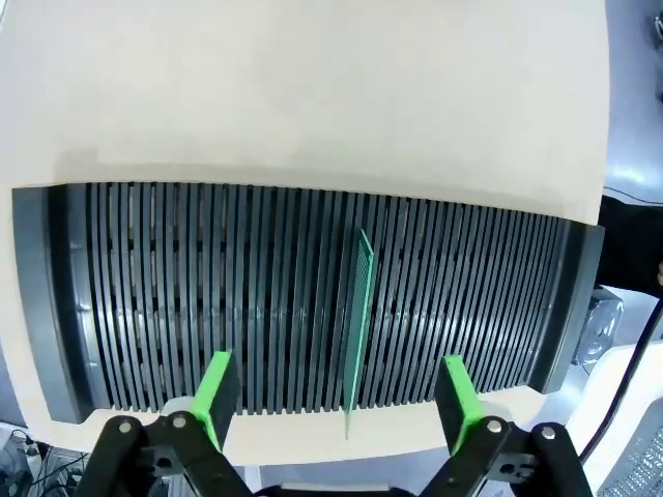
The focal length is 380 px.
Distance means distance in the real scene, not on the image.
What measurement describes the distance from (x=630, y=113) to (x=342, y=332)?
2.058m

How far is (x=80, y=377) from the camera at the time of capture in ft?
0.721

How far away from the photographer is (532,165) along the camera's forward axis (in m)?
0.305

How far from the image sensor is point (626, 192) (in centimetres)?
147.7

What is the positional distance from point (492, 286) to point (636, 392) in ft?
1.783

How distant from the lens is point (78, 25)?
187mm

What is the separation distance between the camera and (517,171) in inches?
11.89

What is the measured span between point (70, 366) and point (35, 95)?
0.661 ft

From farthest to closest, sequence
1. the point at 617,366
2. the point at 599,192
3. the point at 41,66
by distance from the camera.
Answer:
the point at 617,366, the point at 599,192, the point at 41,66

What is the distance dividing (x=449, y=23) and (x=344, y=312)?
0.251 meters

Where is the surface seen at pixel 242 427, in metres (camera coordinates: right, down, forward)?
(-0.079, 0.150, 0.299)

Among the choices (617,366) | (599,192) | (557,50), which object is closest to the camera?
(557,50)

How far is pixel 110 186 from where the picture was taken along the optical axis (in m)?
0.209

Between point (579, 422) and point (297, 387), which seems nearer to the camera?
point (297, 387)

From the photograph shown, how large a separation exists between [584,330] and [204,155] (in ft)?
4.346

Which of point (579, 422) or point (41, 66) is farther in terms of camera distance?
point (579, 422)

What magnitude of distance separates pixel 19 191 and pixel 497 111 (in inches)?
14.49

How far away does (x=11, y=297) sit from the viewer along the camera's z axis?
0.222 m

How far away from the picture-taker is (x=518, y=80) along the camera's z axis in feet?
0.917

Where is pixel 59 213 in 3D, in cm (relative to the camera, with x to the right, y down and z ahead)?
(-17.8, -2.9, 19.5)

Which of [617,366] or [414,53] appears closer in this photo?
[414,53]

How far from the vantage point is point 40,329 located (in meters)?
0.196

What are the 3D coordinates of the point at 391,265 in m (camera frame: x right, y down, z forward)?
(0.044, 0.006, 0.273)
